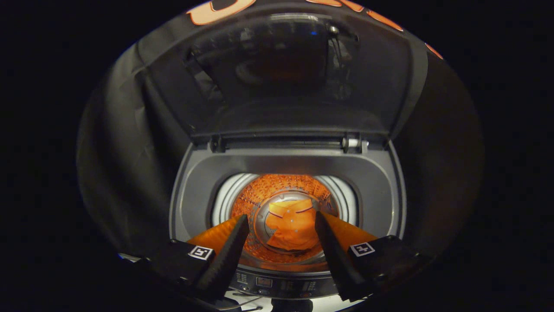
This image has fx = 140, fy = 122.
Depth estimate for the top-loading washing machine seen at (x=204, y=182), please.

approx. 9.1 in

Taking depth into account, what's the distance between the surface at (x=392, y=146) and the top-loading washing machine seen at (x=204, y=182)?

approx. 13.0 in

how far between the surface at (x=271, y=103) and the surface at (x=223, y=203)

approx. 8.7 in

